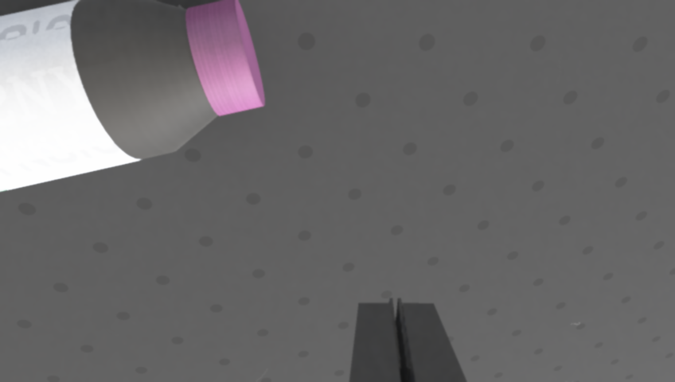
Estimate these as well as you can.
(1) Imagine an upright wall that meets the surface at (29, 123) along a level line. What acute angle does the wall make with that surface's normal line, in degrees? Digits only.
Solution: 3
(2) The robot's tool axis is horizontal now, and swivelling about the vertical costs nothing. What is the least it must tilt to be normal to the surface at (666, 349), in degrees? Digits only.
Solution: 90
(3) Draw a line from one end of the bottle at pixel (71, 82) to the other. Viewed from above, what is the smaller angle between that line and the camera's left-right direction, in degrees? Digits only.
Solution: 10
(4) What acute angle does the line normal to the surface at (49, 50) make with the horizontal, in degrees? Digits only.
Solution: 47
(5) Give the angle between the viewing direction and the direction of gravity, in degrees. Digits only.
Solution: 35
